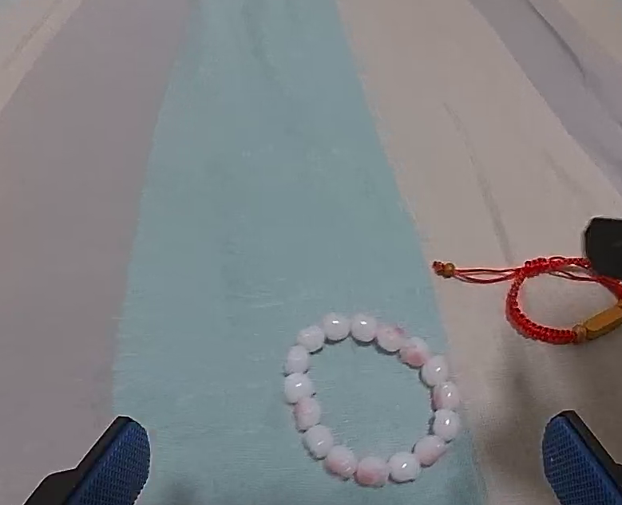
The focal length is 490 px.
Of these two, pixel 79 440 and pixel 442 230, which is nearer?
pixel 79 440

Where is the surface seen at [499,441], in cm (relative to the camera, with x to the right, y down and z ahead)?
(7.5, 7.5, 17.6)

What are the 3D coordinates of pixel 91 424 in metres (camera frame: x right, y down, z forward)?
(-0.092, 0.069, 0.180)

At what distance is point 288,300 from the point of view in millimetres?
220

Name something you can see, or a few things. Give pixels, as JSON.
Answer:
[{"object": "cord bracelet", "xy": [555, 297]}]

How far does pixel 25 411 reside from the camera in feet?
0.593

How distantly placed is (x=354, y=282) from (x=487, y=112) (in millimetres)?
183

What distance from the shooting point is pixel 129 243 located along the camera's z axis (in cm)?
24.1

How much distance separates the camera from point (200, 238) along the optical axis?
0.243m

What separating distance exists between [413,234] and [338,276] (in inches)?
1.90

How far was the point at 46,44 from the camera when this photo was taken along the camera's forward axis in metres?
0.404

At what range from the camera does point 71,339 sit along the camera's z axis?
0.205 m

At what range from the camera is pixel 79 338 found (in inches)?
8.07

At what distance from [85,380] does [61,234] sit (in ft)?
0.305

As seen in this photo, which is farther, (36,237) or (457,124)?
(457,124)

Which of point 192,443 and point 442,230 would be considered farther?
point 442,230

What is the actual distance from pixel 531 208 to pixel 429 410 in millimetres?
143

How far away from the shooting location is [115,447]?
9.5cm
